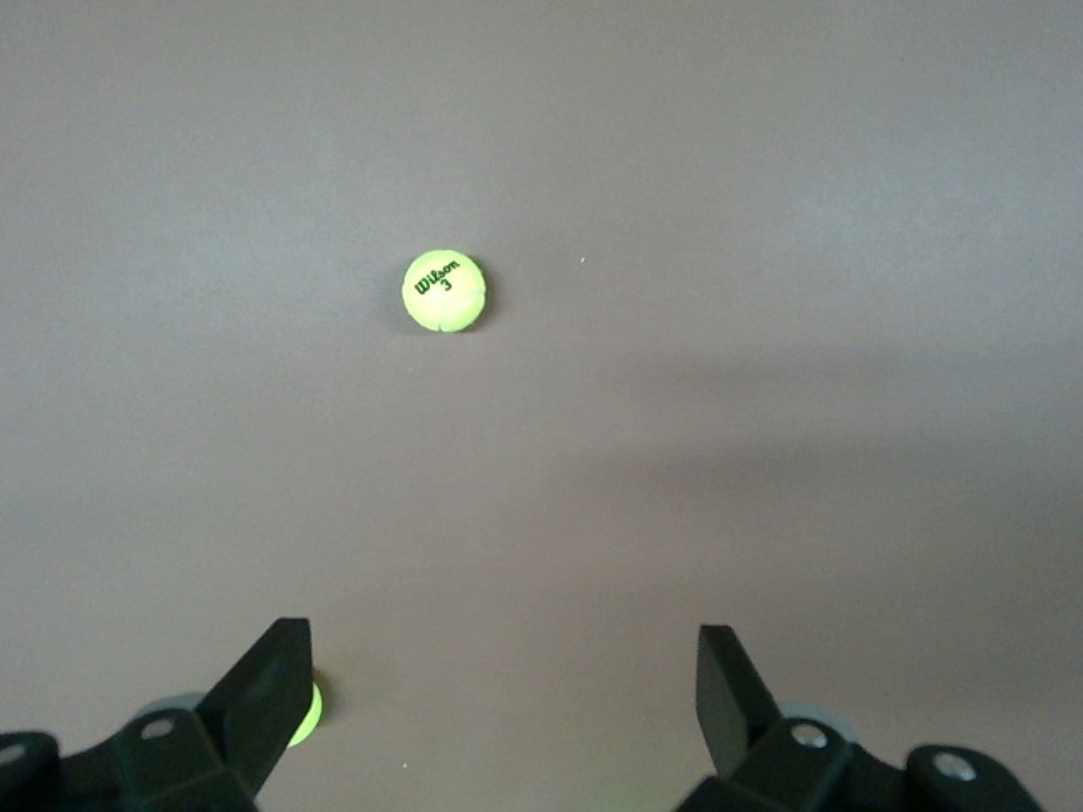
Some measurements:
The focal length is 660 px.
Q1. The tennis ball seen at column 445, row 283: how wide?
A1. approximately 6.6 centimetres

